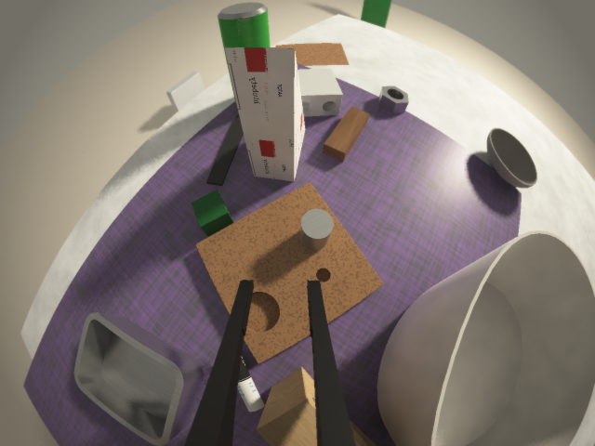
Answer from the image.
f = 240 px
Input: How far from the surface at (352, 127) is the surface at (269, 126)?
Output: roughly 12.2 centimetres
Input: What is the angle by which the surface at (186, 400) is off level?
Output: roughly 90°
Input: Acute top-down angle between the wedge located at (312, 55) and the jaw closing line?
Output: roughly 9°
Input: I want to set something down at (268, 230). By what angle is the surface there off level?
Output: roughly 0°
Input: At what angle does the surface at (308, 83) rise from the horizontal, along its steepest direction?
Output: roughly 0°
